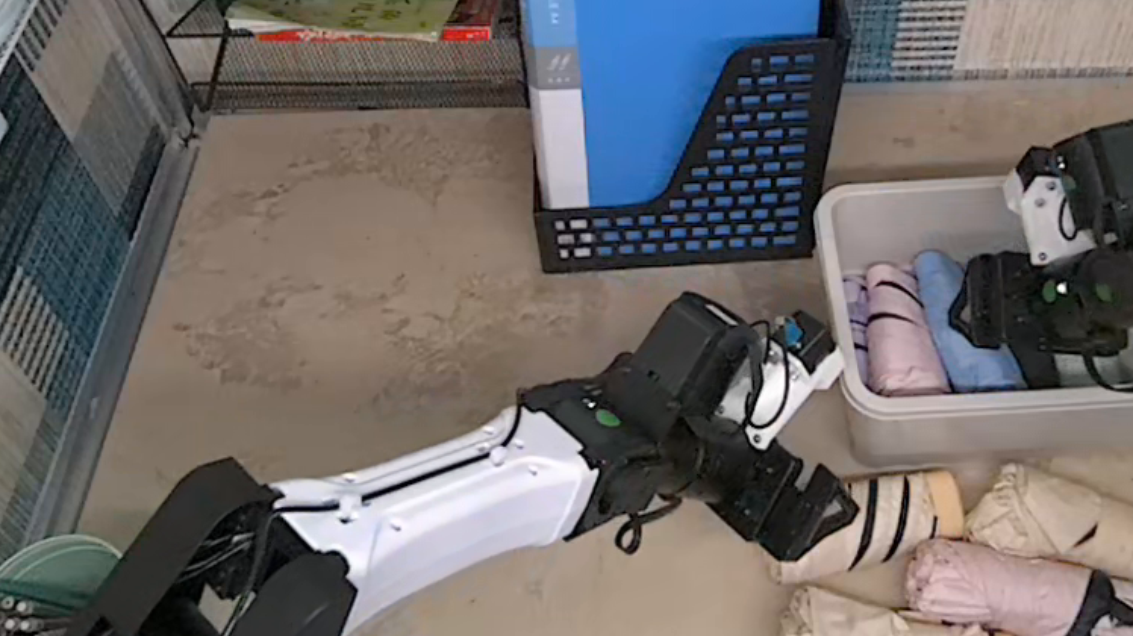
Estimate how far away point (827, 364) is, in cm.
79.6
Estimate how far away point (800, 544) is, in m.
0.757
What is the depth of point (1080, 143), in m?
0.733
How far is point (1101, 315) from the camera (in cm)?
73.9
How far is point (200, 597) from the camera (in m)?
0.515
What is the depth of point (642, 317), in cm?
105.5
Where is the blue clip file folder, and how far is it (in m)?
(629, 41), 0.942 m
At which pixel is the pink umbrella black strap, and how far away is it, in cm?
(1094, 623), 82.3 cm
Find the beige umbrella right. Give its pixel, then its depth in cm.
(1021, 503), 87.5 cm
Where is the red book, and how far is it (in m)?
(474, 17), 1.025 m
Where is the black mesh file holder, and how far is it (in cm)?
(761, 185), 100.7 cm
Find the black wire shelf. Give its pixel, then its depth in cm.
(271, 3), 102.6 cm
